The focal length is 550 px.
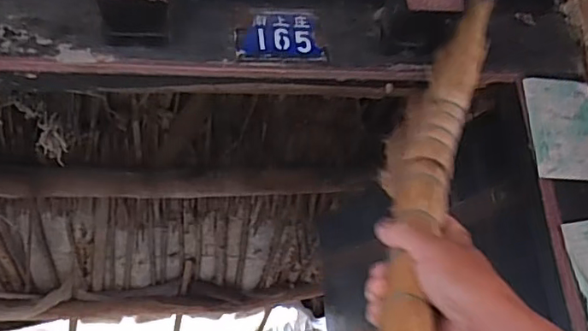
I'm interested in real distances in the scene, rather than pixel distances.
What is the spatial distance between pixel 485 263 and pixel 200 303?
7.090 feet

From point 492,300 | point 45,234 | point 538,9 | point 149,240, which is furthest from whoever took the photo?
point 149,240

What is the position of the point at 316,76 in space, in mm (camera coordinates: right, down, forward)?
(26, -105, 658)

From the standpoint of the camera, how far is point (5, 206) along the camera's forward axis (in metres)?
1.70

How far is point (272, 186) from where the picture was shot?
5.772ft

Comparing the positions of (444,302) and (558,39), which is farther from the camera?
(558,39)

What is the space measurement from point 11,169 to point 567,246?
1375 millimetres

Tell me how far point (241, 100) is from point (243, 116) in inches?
2.01

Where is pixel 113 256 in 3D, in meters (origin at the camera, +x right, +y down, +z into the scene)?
(-0.676, 0.339, 2.024)

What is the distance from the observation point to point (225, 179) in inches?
67.21

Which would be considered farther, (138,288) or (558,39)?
(138,288)

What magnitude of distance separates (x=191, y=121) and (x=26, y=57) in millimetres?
979

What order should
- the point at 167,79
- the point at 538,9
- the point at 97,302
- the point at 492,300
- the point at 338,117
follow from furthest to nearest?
1. the point at 97,302
2. the point at 338,117
3. the point at 538,9
4. the point at 167,79
5. the point at 492,300

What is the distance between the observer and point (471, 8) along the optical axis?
2.009 ft

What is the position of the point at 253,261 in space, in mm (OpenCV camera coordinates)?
(-166, 390, 2231)

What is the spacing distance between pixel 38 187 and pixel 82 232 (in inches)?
13.18

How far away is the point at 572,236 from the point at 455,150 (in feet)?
0.75

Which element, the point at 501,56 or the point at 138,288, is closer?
the point at 501,56

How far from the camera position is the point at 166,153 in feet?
5.33

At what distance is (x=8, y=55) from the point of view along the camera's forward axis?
0.58m

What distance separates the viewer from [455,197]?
0.87 metres

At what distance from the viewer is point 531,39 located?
74.5 centimetres

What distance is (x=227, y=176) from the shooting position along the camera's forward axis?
5.588 feet
